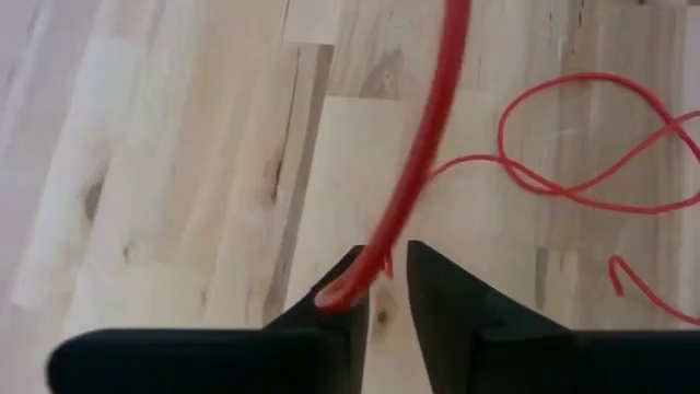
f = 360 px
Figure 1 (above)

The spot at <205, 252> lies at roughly 19.6 cm from the camera.
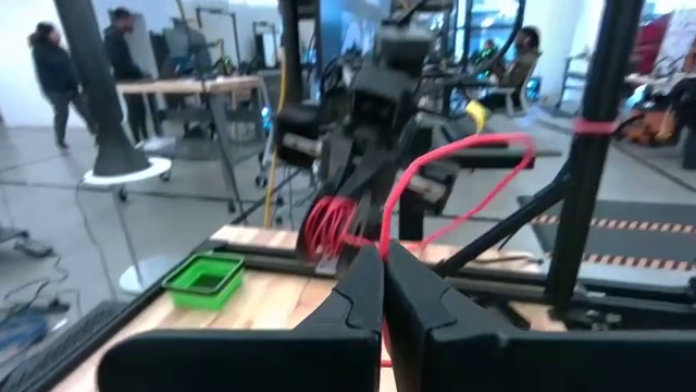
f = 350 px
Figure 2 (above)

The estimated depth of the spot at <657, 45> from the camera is 452.1 cm.
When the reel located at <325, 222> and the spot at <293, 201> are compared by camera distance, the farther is the spot at <293, 201>.
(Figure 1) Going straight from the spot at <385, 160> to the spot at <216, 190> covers 9.8 cm.
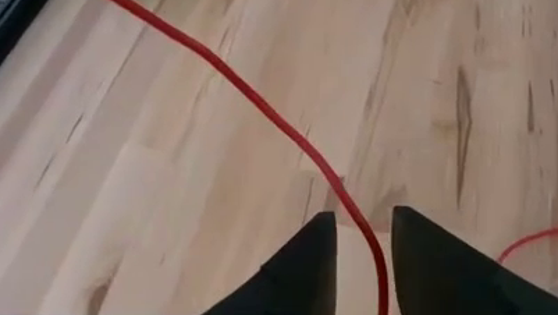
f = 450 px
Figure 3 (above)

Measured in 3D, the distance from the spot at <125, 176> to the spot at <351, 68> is 18.1 cm.
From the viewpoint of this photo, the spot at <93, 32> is 43.5 cm away.
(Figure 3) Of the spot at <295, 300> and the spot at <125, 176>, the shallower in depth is the spot at <295, 300>.
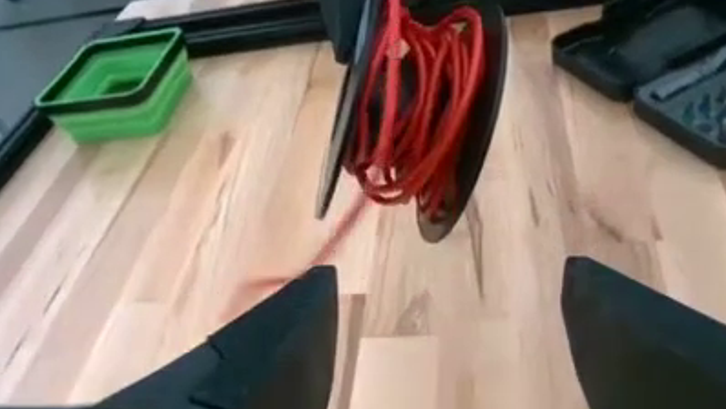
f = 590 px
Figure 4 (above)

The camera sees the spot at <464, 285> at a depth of 35.4 cm.
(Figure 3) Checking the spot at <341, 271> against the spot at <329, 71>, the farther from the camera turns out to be the spot at <329, 71>.
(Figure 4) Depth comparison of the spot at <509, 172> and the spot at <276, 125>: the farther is the spot at <276, 125>.
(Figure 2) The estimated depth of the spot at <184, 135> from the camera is 361.4 cm.
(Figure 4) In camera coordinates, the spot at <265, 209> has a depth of 45.1 cm.
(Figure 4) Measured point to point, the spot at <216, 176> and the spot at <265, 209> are 7.1 cm apart.
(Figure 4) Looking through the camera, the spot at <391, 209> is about 41.8 cm away.
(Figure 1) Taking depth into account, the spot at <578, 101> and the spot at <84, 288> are 28.9 cm apart.
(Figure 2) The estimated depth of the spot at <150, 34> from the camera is 345.6 cm.
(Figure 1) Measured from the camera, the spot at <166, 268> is 19.9 cm away.
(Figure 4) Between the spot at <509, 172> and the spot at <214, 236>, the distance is 22.0 cm.
